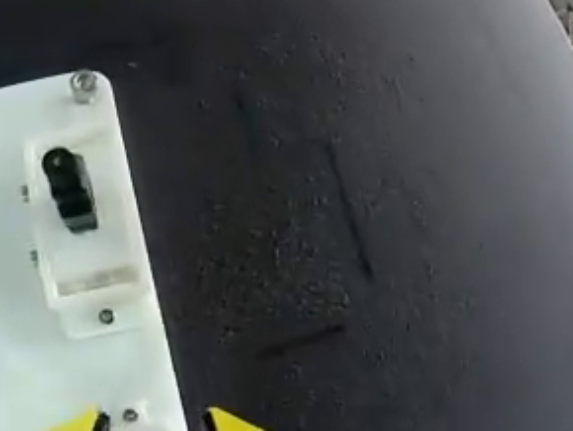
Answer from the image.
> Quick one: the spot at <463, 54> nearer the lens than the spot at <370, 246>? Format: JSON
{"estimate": false}
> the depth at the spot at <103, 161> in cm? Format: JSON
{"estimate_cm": 11.0}
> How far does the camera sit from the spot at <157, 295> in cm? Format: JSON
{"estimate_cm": 13.4}
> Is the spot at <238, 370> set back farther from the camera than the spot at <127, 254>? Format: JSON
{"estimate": true}
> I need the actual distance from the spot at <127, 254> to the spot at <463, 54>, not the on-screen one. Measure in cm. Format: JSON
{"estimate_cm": 23.4}
